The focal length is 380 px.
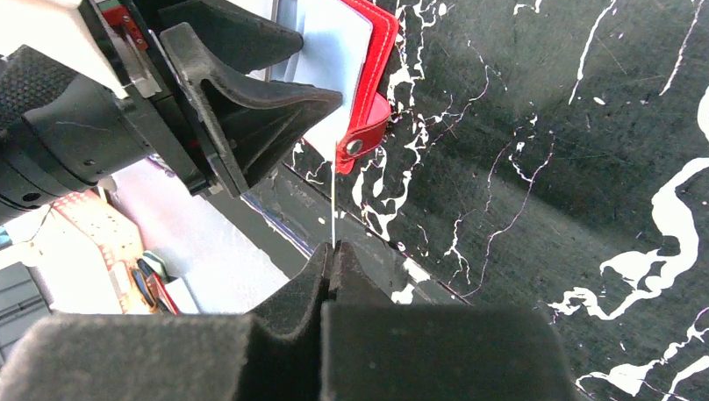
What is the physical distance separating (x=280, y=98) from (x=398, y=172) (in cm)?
8.8

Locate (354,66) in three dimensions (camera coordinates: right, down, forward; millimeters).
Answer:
(0, -76, 217)

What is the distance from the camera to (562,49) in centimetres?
15.1

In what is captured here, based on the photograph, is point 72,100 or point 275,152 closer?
point 72,100

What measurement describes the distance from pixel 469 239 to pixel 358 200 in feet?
0.273

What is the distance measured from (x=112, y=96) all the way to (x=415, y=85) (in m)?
0.139

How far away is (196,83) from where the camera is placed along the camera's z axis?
4.95 inches

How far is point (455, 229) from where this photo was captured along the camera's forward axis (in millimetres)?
219

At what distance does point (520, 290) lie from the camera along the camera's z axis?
204mm

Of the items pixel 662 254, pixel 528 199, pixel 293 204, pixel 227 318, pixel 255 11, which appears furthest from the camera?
pixel 293 204

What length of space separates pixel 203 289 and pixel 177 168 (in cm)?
46.8

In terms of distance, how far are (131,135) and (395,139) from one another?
0.443 feet

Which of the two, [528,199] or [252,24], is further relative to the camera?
[252,24]

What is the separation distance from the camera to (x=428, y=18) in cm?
18.4

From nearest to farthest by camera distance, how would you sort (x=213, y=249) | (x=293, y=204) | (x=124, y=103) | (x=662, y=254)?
(x=124, y=103) → (x=662, y=254) → (x=293, y=204) → (x=213, y=249)

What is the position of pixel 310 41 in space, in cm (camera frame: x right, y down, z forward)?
(-2.7, -9.8, 23.4)

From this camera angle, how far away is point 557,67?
15.4 centimetres

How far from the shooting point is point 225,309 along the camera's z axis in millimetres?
553

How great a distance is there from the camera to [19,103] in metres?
0.134

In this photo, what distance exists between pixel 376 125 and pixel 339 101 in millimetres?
29

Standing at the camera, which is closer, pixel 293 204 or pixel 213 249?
pixel 293 204

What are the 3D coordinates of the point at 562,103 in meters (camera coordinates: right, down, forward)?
(0.087, -0.040, 0.157)

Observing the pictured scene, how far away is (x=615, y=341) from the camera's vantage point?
0.586 ft
